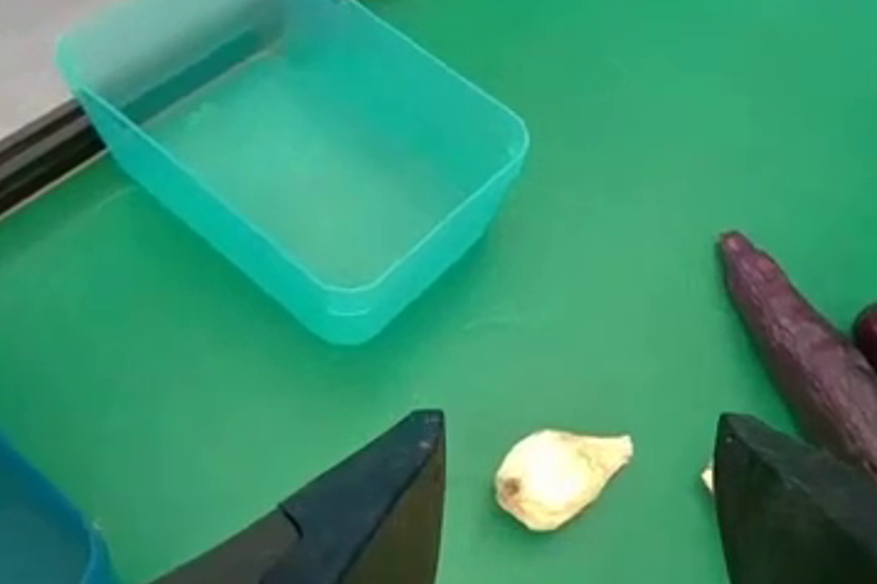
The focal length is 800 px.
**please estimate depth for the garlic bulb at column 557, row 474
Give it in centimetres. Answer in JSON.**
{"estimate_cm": 31.5}

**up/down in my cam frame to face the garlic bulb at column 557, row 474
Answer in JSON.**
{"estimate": "down"}

